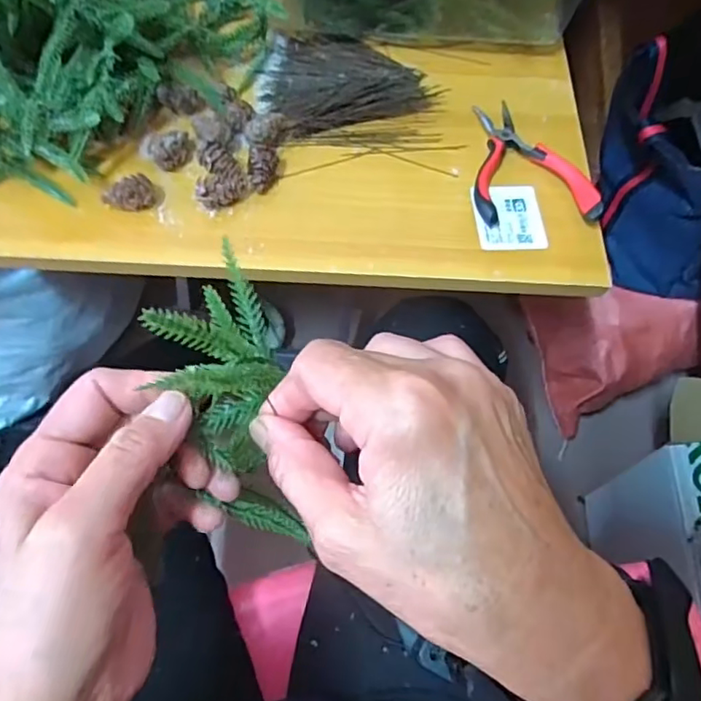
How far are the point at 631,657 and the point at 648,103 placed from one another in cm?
63.9

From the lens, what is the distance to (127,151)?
0.452m

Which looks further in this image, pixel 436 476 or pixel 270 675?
pixel 270 675

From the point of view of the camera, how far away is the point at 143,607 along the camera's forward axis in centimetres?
21.3

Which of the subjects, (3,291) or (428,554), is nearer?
(428,554)

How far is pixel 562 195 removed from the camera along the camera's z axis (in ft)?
1.459

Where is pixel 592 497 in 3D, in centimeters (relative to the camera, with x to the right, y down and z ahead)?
(34.3, 20.8, 81.9)

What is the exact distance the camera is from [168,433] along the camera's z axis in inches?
8.13

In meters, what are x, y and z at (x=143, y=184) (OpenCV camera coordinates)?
(-0.148, -0.119, 0.414)

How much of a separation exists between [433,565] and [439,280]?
0.944 feet

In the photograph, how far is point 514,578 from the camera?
162mm

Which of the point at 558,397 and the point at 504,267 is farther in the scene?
the point at 558,397

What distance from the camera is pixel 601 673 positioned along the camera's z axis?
16.5 cm

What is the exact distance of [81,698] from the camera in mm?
181

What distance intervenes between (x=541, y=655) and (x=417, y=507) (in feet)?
0.178

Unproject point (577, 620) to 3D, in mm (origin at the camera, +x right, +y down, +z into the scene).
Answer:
(65, 77, 166)

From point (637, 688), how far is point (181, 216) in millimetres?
385

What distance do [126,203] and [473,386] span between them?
332mm

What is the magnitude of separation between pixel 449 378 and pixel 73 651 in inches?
5.56

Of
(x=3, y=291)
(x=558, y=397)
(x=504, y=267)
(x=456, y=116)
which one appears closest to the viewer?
(x=504, y=267)

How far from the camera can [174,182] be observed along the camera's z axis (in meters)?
0.434

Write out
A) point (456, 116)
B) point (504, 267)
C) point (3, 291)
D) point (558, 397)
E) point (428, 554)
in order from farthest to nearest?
point (558, 397), point (3, 291), point (456, 116), point (504, 267), point (428, 554)

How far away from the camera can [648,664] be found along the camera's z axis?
0.570ft
